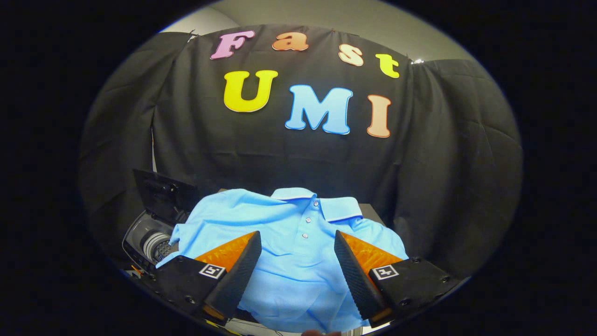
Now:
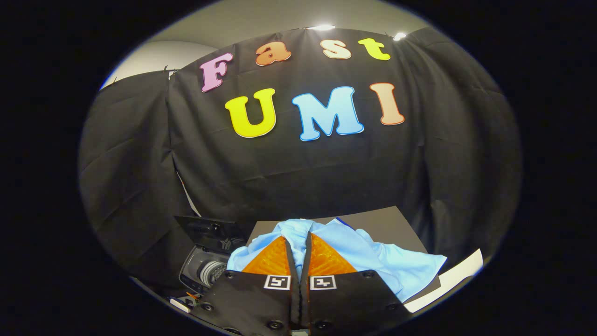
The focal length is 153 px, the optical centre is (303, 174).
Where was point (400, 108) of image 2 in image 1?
[389, 124]
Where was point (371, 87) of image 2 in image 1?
[369, 97]
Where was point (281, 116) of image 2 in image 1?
[274, 99]
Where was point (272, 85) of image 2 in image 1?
[277, 69]
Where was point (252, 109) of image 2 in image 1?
[248, 85]
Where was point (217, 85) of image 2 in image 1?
[226, 56]
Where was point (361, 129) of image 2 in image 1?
[346, 131]
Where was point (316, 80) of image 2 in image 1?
[321, 76]
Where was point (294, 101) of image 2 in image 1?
[291, 88]
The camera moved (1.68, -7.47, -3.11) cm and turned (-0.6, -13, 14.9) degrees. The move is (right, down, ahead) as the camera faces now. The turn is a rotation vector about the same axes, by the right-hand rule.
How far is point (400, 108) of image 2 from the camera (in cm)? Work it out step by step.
Same point in image 1: (389, 124)
Lens distortion: too large to triangulate
Depth ≈ 68.6 cm
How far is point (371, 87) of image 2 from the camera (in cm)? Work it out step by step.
Same point in image 1: (369, 97)
Lens distortion: too large to triangulate
Depth ≈ 66.9 cm
